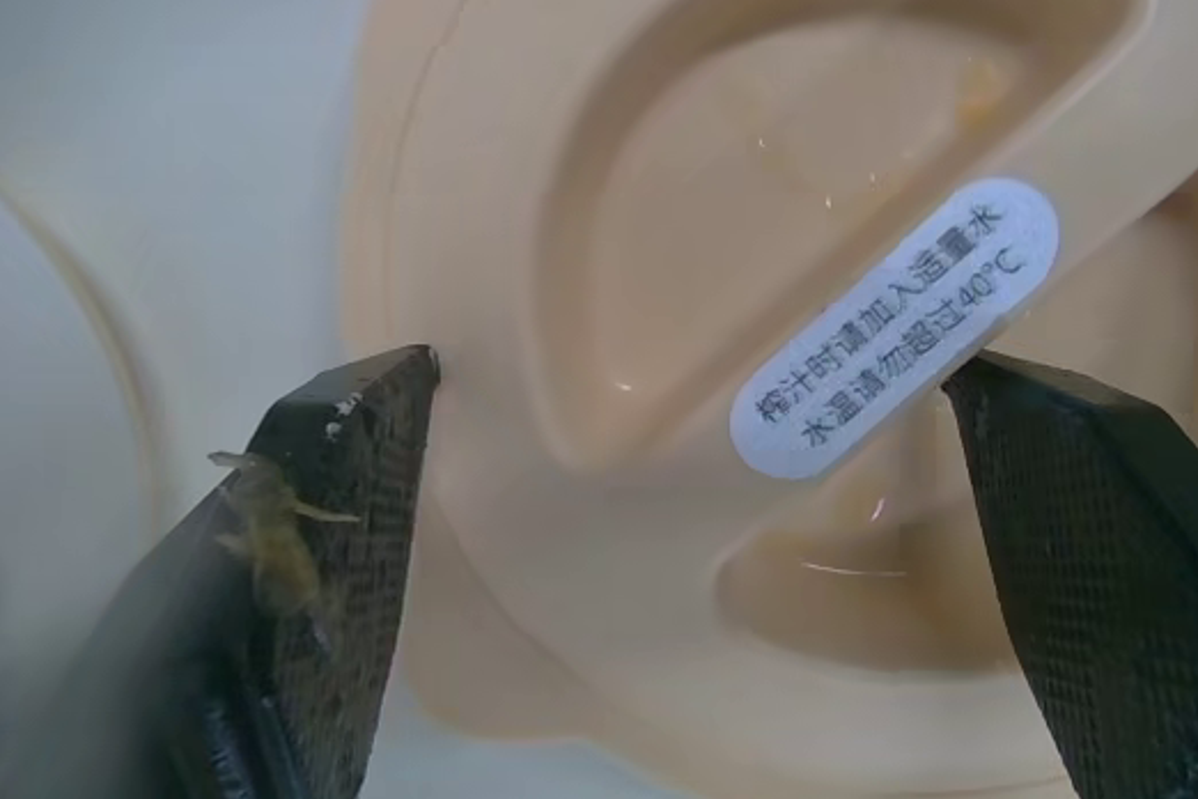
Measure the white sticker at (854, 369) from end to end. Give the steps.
Real span ≈ 3.7 cm
Edge pixels: (748, 465), (1046, 198)
Span in the image = √((1046 - 748)² + (465 - 198)²) = 400 px
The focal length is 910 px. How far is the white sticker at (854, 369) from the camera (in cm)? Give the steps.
Distance = focal length · real span / span in the image = 910 · 3.7 / 400 = 8.4 cm
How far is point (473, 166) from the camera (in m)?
0.096
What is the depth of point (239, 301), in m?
0.112
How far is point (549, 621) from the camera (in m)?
0.102
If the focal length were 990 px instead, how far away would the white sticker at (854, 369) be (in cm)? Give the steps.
Distance = focal length · real span / span in the image = 990 · 3.7 / 400 = 9.2 cm
